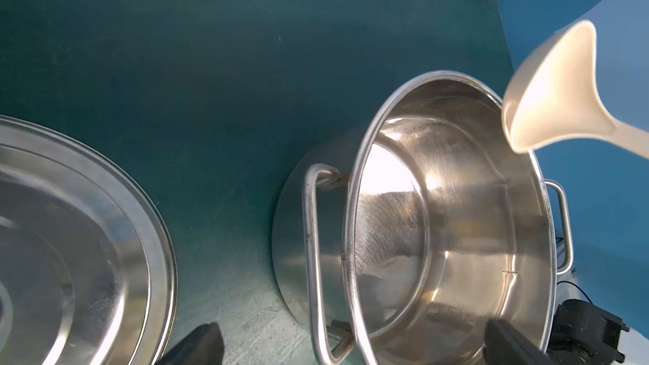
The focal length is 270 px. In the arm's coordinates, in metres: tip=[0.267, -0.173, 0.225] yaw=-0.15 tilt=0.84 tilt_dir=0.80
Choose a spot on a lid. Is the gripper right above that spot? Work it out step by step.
Lid: pixel (72, 276)
Spot straight below the gripper: (308, 289)
Offset right in the picture ~ -0.114 m
Offset up in the picture ~ -0.009 m (as if seen from straight overhead; perspective puts the point's pixel above the landing spot)
Picture right, in the arm's axes = (cos(yaw), sin(yaw)) = (cos(-0.15), sin(-0.15)) = (0.989, -0.149)
Picture up, in the arm's axes = (-sin(yaw), cos(yaw)) = (0.149, 0.989)
Move = offset right * picture right + offset up * picture up = -0.114 * (0.989, -0.149) + (-0.009) * (0.149, 0.989) = (-0.114, 0.008) m
Target = tip + move = (0.267, -0.173) + (-0.114, 0.008) = (0.153, -0.165) m
Length of the move = sqrt((-0.114)**2 + 0.008**2) = 0.114 m
Lined up (within 0.02 m)? 0.114 >= 0.02, so no
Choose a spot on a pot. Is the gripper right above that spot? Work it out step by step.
Pot: pixel (425, 253)
Spot straight below the gripper: (308, 289)
Offset right in the picture ~ 0.262 m
Offset up in the picture ~ -0.021 m (as if seen from straight overhead; perspective puts the point's pixel above the landing spot)
Picture right, in the arm's axes = (cos(yaw), sin(yaw)) = (cos(-0.15), sin(-0.15)) = (0.989, -0.149)
Picture up, in the arm's axes = (-sin(yaw), cos(yaw)) = (0.149, 0.989)
Move = offset right * picture right + offset up * picture up = 0.262 * (0.989, -0.149) + (-0.021) * (0.149, 0.989) = (0.256, -0.060) m
Target = tip + move = (0.267, -0.173) + (0.256, -0.060) = (0.523, -0.233) m
Length of the move = sqrt(0.256**2 + (-0.060)**2) = 0.263 m
Lined up (within 0.02 m)? 0.263 >= 0.02, so no
